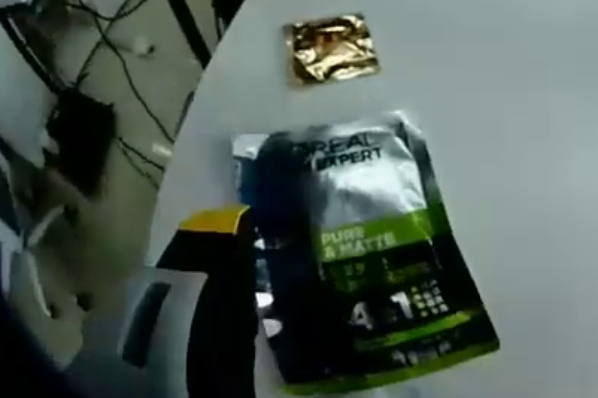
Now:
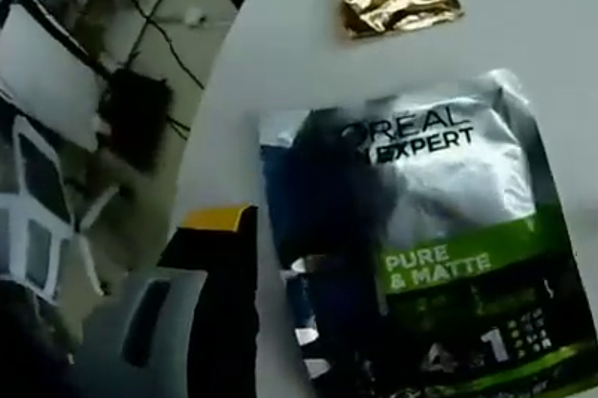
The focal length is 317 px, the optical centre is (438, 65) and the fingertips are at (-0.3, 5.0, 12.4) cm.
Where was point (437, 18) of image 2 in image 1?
[361, 71]
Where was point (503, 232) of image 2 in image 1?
[402, 219]
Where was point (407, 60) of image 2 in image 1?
[339, 101]
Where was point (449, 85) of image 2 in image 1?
[367, 119]
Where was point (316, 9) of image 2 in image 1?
[273, 59]
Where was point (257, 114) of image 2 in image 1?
[229, 135]
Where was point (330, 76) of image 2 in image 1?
[283, 110]
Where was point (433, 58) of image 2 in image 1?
[357, 100]
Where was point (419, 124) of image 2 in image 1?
[345, 144]
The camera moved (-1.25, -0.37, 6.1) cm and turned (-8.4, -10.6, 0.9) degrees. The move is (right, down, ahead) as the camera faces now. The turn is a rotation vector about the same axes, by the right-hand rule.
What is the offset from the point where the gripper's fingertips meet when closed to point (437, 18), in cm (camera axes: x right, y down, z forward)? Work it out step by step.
Same point in image 1: (361, 71)
Lens distortion: too large to triangulate
Depth by eye ≈ 15.9 cm
Right of the camera = (x − centre x) × depth / focal length = (437 − 438) × 15.9 / 317 = -0.1 cm
Down from the camera = (y − centre y) × depth / focal length = (18 − 65) × 15.9 / 317 = -2.4 cm
Offset = (right, down, depth) − fingertips = (-0.1, -2.4, 15.9) − (-0.3, 5.0, 12.4) = (0.2, -7.4, 3.5) cm
Between the fingers? no
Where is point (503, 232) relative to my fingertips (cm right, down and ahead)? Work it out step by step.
Same point in image 1: (402, 219)
Lens distortion: large, but it has little effect on this depth
With the camera's turn undone = (402, 219) rotated by (8.4, 10.6, -0.9) degrees = (463, 165)
Disparity in y = 165 − 232 = -67 px
Pixels from centre = 165 − 65 = 100 px
Depth = (focal length × move down − pixels from centre × move ahead) / disparity = (317 × (-0.37) − 100 × 6.1) / (-67) = (-117.29 − 610) / (-67) = -727.29 / (-67) = 10.9 cm
Right of the camera ≈ 2.5 cm
Down from the camera ≈ 6.5 cm
Offset = (right, down, depth) − fingertips = (2.5, 6.5, 10.9) − (-0.3, 5.0, 12.4) = (2.8, 1.5, -1.5) cm
Between the fingers? maybe
